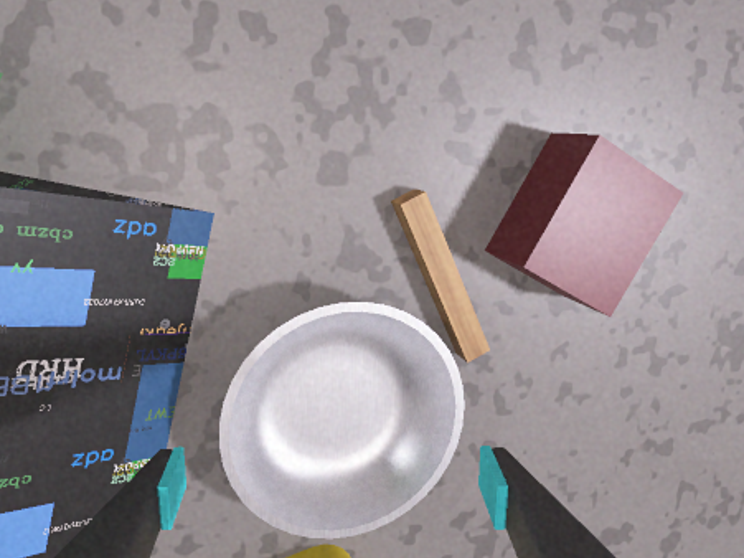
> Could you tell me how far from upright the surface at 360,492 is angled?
42 deg
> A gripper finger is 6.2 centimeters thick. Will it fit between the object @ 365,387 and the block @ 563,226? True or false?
false
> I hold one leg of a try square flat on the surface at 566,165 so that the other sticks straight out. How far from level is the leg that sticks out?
0 deg
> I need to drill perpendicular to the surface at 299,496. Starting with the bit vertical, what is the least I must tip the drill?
49 deg
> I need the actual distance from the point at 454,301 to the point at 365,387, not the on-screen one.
4.2 centimeters
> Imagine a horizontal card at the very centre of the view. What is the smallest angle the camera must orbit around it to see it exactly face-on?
23 deg
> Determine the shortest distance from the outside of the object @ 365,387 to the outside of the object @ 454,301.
1.1 centimeters
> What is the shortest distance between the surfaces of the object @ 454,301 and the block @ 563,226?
1.4 centimeters
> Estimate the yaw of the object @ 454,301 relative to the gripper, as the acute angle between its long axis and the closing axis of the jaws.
66 deg
